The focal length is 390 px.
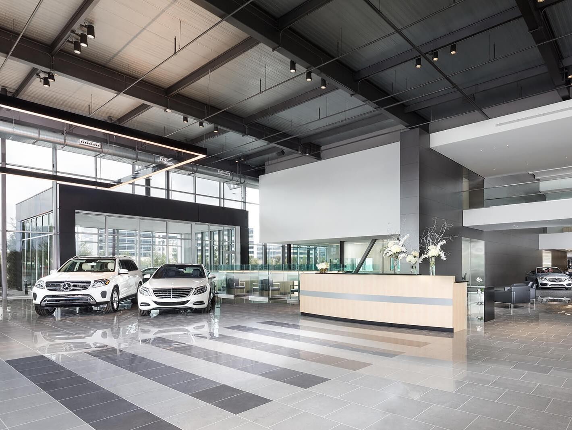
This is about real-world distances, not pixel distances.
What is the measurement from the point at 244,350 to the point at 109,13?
23.1 feet

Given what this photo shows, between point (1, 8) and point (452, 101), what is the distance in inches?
474

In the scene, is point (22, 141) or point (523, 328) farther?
point (22, 141)

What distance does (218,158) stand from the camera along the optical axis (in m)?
18.9

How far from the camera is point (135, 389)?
425 cm

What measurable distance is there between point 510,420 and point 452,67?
9140 mm

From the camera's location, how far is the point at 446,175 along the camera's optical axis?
14359mm

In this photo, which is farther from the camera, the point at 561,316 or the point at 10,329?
the point at 561,316

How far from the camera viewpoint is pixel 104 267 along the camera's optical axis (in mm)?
11195

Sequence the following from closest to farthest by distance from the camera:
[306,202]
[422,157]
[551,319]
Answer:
[551,319]
[422,157]
[306,202]

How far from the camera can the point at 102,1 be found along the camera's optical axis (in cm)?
750

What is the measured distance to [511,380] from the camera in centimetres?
464

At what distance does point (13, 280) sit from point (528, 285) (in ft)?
63.9

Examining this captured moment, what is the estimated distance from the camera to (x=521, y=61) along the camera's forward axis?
32.8ft

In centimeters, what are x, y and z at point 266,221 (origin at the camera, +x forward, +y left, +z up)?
(1898, 92, -31)

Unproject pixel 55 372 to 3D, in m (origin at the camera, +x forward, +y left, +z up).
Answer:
(4.93, 2.89, -1.98)

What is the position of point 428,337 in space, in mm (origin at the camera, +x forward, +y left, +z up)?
(7477, -2714, -2319)

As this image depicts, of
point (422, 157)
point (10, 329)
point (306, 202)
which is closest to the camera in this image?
point (10, 329)

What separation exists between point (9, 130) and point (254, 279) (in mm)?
9341

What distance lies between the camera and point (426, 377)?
4.75 metres

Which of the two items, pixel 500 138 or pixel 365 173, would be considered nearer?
pixel 500 138

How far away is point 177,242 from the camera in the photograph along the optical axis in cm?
1900

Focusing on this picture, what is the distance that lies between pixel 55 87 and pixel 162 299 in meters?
6.93
